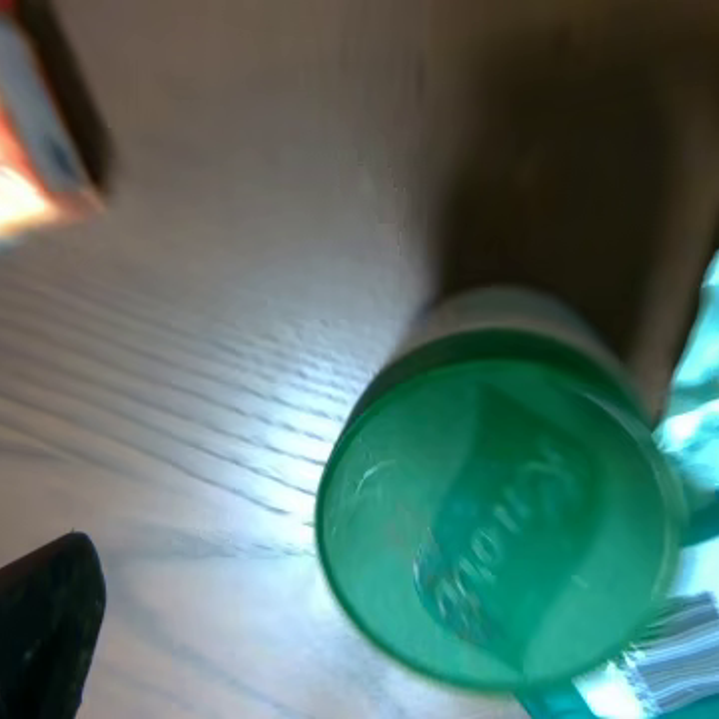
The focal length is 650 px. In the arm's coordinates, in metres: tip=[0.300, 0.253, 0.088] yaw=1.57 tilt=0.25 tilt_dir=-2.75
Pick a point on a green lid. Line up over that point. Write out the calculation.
Green lid: at (500, 506)
Spot straight below the gripper: (431, 535)
Error right in the image ~ 0.011 m
Error up in the image ~ 0.006 m
Image right, in the arm's axes = (cos(yaw), sin(yaw)) = (cos(1.57), sin(1.57)) = (0.001, 1.000)
Image up, in the arm's axes = (-sin(yaw), cos(yaw)) = (-1.000, 0.001)
Move = error right * image right + error up * image up = 0.011 * (0.001, 1.000) + 0.006 * (-1.000, 0.001) = (-0.006, 0.011) m
New position = tip + move = (0.300, 0.253) + (-0.006, 0.011) = (0.294, 0.264) m
Distance to move = sqrt((-0.006)**2 + 0.011**2) = 0.013 m
Lined up to begin with (within 0.02 m)? 0.013 < 0.02, so yes
